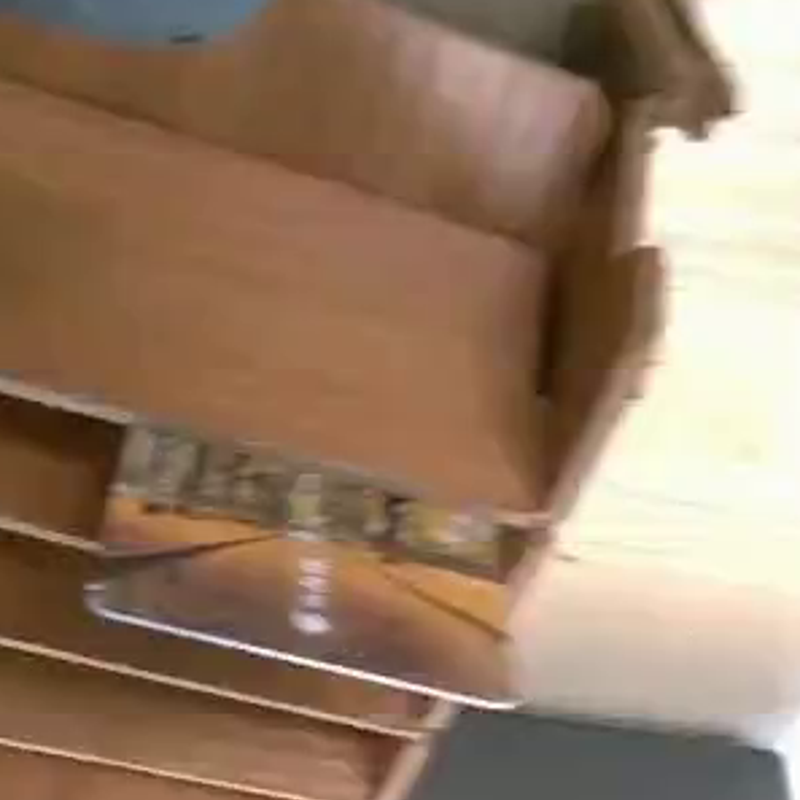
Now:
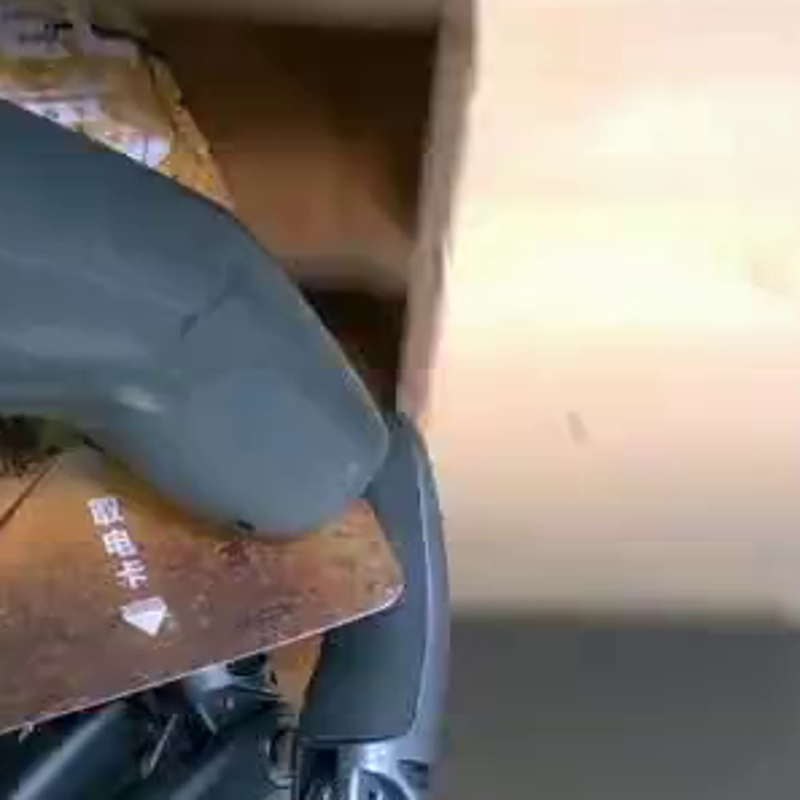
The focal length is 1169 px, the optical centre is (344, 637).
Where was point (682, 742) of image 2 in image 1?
out of view
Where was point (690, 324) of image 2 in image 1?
[684, 485]
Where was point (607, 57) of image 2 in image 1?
hidden
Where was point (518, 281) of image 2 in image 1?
hidden
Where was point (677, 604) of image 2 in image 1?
[636, 715]
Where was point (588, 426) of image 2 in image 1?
[577, 557]
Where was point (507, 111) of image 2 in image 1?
hidden
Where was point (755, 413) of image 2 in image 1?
[732, 563]
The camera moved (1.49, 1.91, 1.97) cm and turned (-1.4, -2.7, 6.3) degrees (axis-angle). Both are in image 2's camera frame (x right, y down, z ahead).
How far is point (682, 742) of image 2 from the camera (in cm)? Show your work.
Same point in image 1: out of view, so can't triangulate
Depth ≈ 42.3 cm
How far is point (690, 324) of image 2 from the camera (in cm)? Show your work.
Same point in image 1: (684, 485)
Lens distortion: small
Corrected for the turn = (684, 485) rotated by (1.4, 2.7, -6.3) degrees = (725, 413)
Parallax in y = 413 - 324 = 89 px
Pixels from centre = 413 - 637 = -224 px
Depth = (focal length × move down - pixels from centre × move ahead) / parallax = (1169 × 1.91 - (-224) × 1.97) / 89 = (2232.79 - (-441.28)) / 89 = 2674.07 / 89 = 30.0 cm
